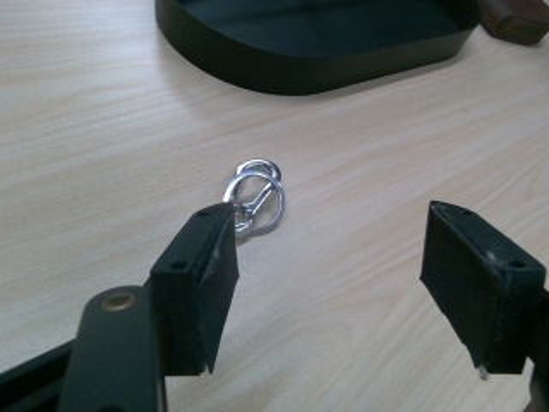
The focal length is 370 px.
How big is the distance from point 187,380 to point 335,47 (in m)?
0.247

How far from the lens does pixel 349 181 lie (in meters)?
0.210

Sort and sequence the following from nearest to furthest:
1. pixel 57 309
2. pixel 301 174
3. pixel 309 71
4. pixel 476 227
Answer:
pixel 476 227 < pixel 57 309 < pixel 301 174 < pixel 309 71

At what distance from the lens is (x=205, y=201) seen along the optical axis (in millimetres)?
180

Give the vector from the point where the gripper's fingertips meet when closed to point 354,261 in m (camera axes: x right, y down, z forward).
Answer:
(0.023, 0.020, 0.068)

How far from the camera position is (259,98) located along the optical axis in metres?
0.229

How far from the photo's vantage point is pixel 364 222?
7.70 inches

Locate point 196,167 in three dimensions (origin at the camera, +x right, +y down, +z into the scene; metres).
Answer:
(-0.039, -0.019, 0.190)

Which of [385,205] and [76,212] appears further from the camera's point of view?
[385,205]

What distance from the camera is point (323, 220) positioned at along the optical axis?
0.625ft

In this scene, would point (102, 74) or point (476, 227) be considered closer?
point (476, 227)

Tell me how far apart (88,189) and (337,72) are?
160 mm

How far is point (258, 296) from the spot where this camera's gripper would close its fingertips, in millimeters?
61

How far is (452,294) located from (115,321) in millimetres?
72

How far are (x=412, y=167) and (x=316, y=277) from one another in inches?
4.12

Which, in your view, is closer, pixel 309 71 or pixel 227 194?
pixel 227 194

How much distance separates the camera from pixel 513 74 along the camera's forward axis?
1.097 ft

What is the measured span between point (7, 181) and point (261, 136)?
12.0cm

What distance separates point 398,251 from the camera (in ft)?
0.625

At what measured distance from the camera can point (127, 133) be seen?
192mm

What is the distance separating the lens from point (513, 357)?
0.233 ft

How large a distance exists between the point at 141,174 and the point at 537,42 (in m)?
0.444

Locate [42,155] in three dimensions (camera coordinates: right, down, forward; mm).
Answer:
(-105, -23, 174)

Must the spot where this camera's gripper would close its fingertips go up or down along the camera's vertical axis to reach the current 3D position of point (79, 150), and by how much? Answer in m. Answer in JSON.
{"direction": "up", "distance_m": 0.034}

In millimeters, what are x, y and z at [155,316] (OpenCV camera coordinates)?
(-21, 20, 68)

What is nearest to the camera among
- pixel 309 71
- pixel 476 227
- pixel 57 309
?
pixel 476 227

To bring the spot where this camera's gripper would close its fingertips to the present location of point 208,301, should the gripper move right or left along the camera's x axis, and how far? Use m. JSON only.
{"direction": "left", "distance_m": 0.029}
